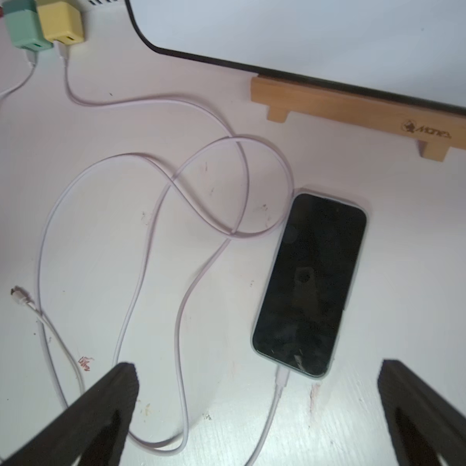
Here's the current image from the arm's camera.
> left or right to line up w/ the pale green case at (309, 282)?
right
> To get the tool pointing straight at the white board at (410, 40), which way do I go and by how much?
0.11 m to the right and 0.12 m up
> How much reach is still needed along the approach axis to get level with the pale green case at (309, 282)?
approximately 0.13 m
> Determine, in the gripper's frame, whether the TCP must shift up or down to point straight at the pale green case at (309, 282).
down
